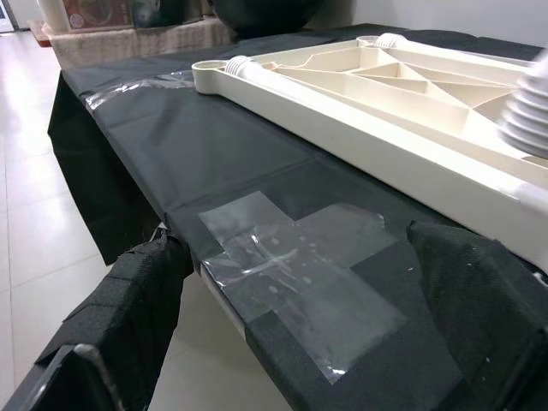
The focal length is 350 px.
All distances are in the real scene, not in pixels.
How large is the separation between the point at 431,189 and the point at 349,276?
101mm

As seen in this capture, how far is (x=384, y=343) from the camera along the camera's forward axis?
0.569 ft

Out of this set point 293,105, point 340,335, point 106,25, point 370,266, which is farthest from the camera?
point 106,25

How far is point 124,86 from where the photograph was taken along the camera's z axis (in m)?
0.545

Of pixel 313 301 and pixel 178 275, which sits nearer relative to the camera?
pixel 178 275

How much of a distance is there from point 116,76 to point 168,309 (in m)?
0.616

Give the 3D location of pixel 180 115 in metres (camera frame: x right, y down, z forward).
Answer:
(-0.130, -0.116, 0.450)

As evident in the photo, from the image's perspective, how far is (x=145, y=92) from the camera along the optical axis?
51.3 centimetres

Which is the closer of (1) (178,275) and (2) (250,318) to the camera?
(1) (178,275)

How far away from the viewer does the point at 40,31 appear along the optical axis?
1.061 m

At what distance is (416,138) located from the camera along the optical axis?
0.286 meters

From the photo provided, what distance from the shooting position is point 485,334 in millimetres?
71

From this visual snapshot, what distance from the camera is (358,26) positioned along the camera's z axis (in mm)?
985

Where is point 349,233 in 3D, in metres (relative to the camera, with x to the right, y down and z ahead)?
(0.049, 0.020, 0.247)

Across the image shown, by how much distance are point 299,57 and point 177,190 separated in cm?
36.8

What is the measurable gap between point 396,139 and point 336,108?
0.084 metres

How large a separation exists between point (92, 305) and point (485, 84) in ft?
1.583

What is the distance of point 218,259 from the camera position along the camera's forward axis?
0.759 ft

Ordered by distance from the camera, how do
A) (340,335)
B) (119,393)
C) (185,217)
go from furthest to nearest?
(185,217), (340,335), (119,393)

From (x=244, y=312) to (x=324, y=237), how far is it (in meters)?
0.080

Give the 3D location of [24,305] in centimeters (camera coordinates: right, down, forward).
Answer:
(-80.6, 31.6, 108.5)

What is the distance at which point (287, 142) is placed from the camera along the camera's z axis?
376 mm

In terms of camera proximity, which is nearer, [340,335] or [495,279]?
[495,279]
